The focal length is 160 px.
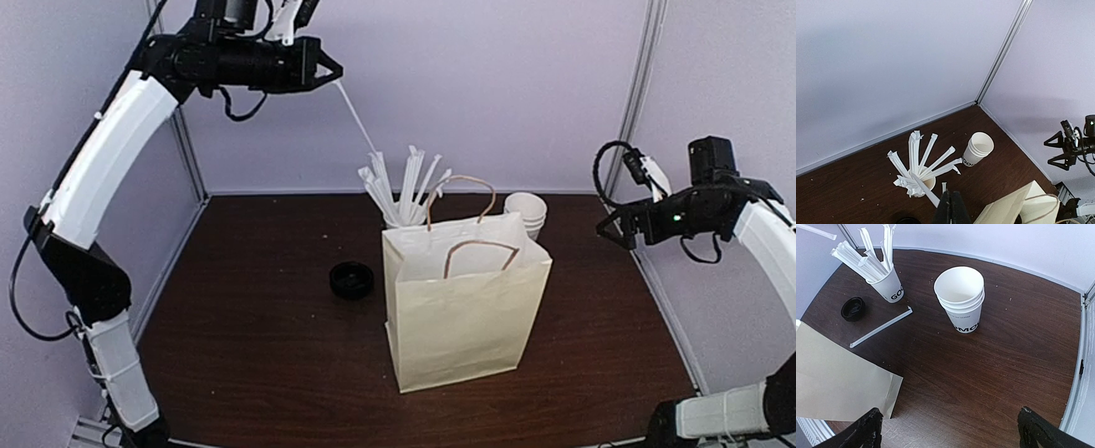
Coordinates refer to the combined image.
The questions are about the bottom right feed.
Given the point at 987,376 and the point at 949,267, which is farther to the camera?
the point at 949,267

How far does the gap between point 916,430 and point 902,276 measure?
18.73 inches

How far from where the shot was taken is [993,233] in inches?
15.96

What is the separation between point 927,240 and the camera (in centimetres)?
55.1

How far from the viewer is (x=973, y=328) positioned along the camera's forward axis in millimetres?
364

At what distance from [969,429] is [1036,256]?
1.655ft

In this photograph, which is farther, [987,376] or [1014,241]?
[1014,241]

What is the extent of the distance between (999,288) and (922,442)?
43.9cm

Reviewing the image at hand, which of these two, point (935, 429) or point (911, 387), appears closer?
point (935, 429)

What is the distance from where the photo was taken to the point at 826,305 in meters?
0.555

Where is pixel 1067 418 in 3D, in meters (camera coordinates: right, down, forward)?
(0.267, 0.188, 0.249)

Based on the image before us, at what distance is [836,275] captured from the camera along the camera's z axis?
64.6 cm

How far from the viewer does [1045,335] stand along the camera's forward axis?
1.110ft

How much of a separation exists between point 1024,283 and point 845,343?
1.923ft

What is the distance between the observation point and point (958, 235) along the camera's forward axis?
1.548ft

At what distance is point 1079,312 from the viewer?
1.125 ft

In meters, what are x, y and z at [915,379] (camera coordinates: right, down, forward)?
(-0.075, 0.103, 0.352)
